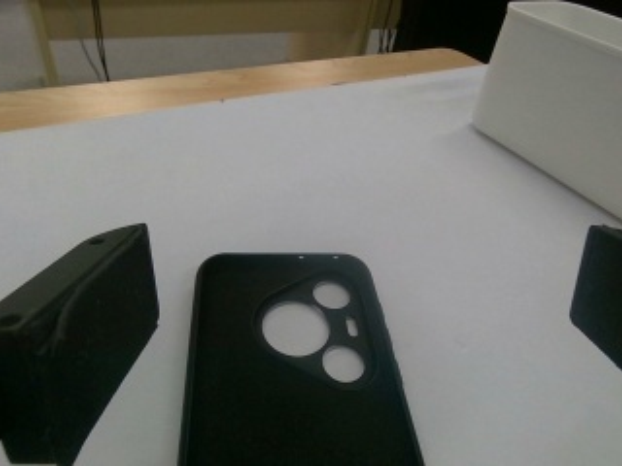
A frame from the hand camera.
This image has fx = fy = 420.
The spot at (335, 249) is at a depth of 22 centimetres.
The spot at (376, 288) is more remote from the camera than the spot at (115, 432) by 6 centimetres.
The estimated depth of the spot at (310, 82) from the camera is 43 centimetres.
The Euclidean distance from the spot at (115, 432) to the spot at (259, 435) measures 5 centimetres.
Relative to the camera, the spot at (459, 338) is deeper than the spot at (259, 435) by 4 centimetres.
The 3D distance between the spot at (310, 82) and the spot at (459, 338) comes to 32 centimetres.
